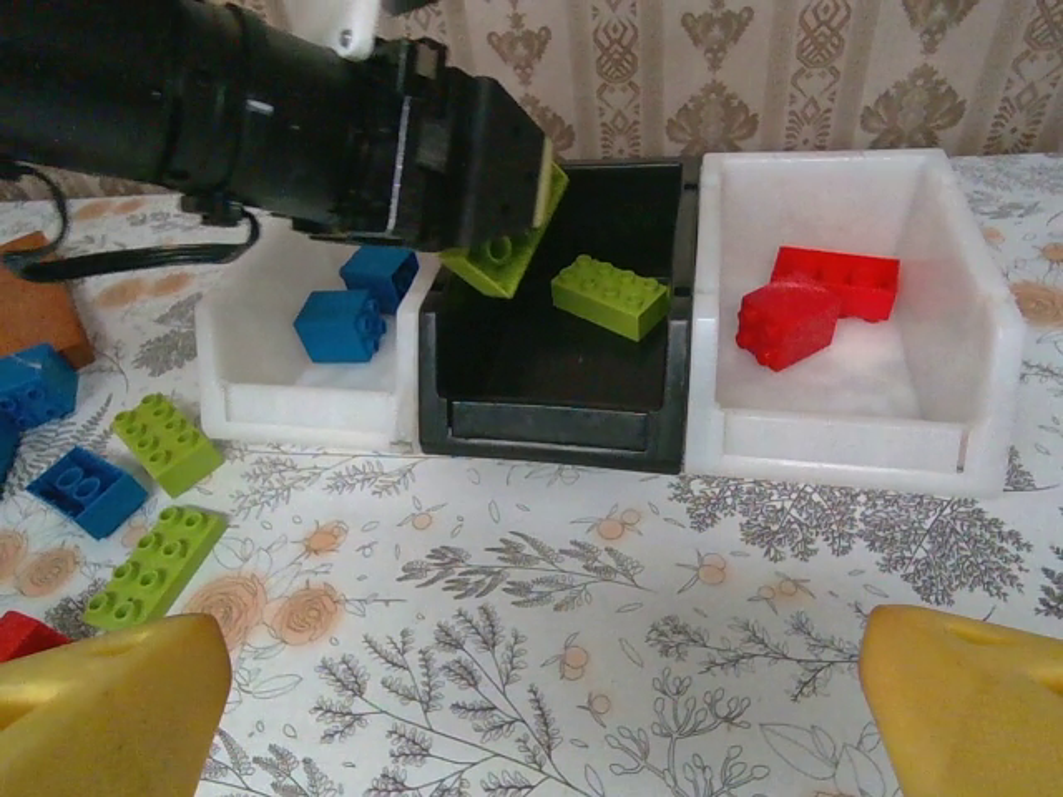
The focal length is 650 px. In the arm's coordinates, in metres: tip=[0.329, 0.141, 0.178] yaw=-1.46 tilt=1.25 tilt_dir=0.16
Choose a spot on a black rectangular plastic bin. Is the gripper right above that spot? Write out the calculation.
Black rectangular plastic bin: at (548, 429)
Spot straight below the gripper: below the picture
Gap right in the picture ≈ -0.014 m
Gap up in the picture ≈ 0.157 m
Picture right, in the arm's axes = (cos(yaw), sin(yaw)) = (cos(-1.46), sin(-1.46)) = (0.111, -0.994)
Picture up, in the arm's axes = (-sin(yaw), cos(yaw)) = (0.994, 0.111)
Move = gap right × picture right + gap up × picture up = -0.014 × (0.111, -0.994) + 0.157 × (0.994, 0.111) = (0.155, 0.031) m
Goal = tip + move = (0.329, 0.141) + (0.155, 0.031) = (0.484, 0.172) m
Distance to move = √(0.155² + 0.031²) = 0.158 m
Lined up (within 0.02 m)? 0.158 ≥ 0.02, so no
